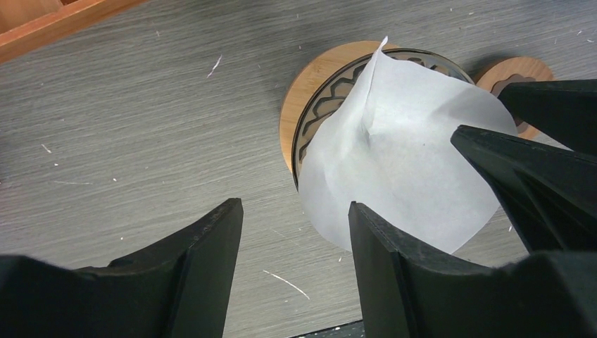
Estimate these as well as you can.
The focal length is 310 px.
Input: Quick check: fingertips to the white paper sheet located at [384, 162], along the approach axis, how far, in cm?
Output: 3.3 centimeters.
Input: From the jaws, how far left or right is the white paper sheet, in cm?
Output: 5.2 centimeters right.
